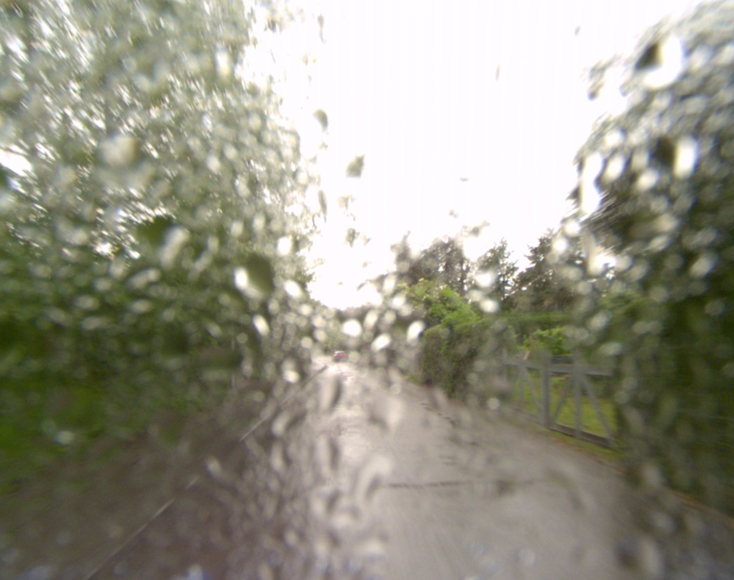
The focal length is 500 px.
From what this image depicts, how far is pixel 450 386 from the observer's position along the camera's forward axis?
15667 mm

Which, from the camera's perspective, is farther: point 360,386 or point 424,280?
point 424,280

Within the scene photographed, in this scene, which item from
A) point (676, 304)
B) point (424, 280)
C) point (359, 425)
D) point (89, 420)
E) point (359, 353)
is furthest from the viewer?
point (359, 353)

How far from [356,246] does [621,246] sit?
499 cm

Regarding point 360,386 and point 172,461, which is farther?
point 360,386

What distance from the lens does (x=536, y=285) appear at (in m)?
40.7

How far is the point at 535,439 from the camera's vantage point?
8.16m

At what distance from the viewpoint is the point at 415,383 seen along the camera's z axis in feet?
63.5

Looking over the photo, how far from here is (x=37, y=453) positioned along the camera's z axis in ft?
18.1

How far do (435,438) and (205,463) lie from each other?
376cm

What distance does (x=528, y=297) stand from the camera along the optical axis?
41051 mm

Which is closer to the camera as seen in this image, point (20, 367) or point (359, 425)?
point (20, 367)

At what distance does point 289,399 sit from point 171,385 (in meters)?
4.88

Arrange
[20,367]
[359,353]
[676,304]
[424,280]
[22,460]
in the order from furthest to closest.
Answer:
[359,353] → [424,280] → [20,367] → [22,460] → [676,304]

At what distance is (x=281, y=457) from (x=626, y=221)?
5734 mm

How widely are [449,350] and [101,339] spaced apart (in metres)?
9.91

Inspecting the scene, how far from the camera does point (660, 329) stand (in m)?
5.66

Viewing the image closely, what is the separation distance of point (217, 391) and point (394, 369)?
1712 cm

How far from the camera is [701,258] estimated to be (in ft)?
13.8

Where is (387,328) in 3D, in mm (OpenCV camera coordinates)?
(1359, 2923, 36373)

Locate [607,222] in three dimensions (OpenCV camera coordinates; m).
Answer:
(2.24, -0.61, 4.96)

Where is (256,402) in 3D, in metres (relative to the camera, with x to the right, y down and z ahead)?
(-3.31, 3.35, 14.31)

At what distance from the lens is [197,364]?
11.8 metres
